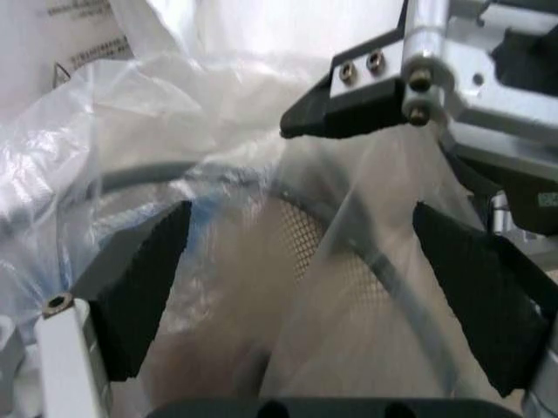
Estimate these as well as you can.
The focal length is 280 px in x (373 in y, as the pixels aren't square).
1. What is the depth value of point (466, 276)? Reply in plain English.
I'd say 9.5 centimetres.
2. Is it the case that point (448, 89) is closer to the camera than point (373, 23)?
yes
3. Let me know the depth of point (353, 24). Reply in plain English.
About 51.2 centimetres from the camera.
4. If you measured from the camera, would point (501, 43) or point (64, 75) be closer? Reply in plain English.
Point (501, 43) sits closer.
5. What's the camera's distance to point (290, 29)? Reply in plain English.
44.3 centimetres from the camera.
